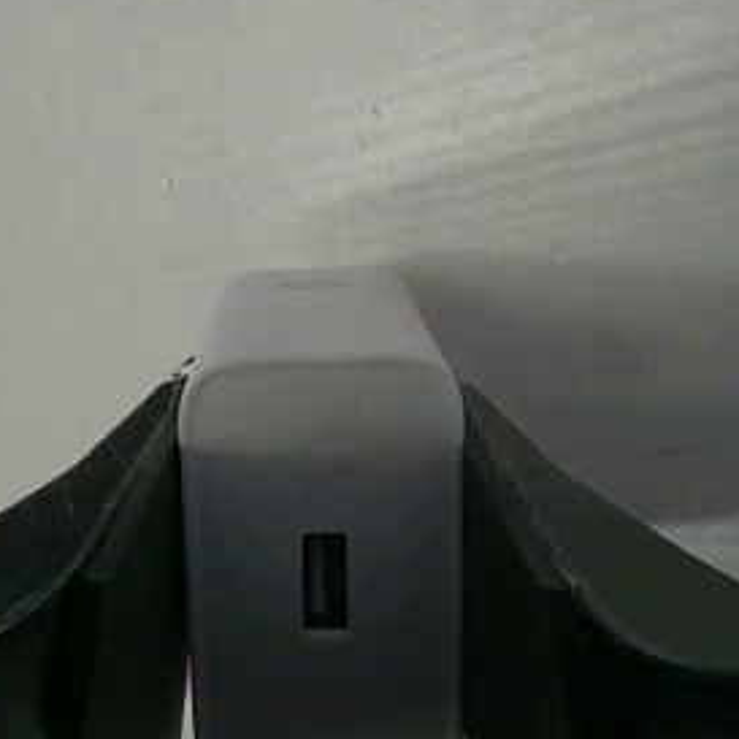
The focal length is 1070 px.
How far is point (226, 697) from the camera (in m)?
0.116
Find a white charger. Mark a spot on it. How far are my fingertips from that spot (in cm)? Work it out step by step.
Where the fingertips would meet: pixel (322, 410), depth ≈ 14.9 cm
White charger: pixel (320, 407), depth ≈ 11.4 cm
Ahead = object depth - fingertip depth = 11.4 - 14.9 = -3.5 cm
Right of the fingertips ≈ 0.0 cm
Down from the fingertips ≈ -0.5 cm
Total distance = √(ahead² + right² + down²) = √((-3.5)² + 0.0² + (-0.5)²) = 3.5 cm
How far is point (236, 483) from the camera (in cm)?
11.4
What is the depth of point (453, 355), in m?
0.173
